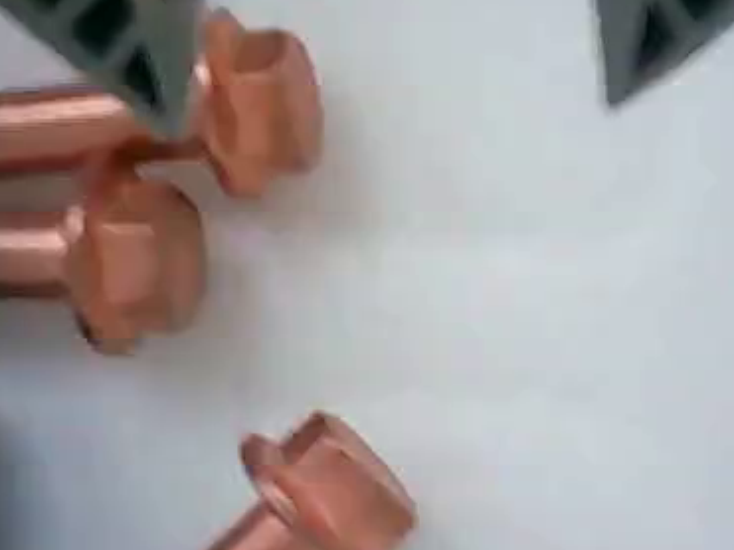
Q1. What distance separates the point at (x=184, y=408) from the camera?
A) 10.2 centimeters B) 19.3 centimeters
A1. B

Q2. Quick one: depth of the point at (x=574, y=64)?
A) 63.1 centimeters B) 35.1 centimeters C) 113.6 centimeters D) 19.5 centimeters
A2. D

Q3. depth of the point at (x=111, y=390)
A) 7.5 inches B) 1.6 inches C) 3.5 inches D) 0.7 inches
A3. A

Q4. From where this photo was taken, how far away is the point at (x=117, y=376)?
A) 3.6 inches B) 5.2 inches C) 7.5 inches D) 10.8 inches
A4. C

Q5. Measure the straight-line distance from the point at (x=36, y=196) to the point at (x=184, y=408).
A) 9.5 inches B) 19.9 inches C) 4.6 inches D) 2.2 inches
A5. D

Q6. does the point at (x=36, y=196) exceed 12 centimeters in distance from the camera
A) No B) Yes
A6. B

